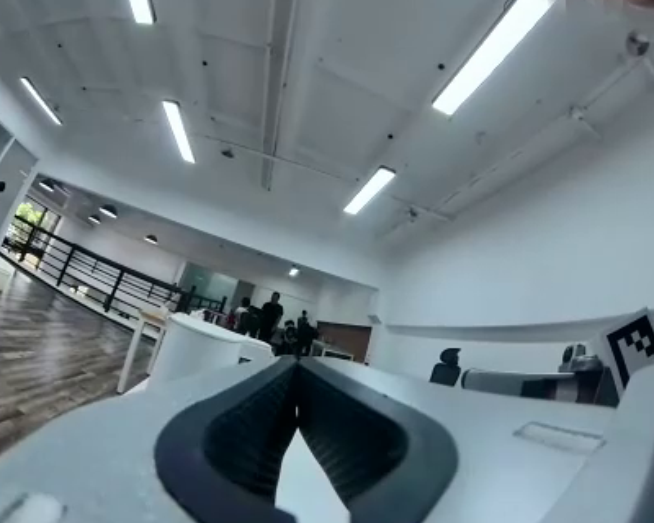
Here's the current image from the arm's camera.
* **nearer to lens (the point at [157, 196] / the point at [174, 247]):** the point at [157, 196]
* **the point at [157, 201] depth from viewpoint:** 3.80 metres
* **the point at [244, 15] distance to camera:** 1.59 metres
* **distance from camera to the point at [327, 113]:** 2.58 metres
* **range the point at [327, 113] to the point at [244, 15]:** 1.38 metres
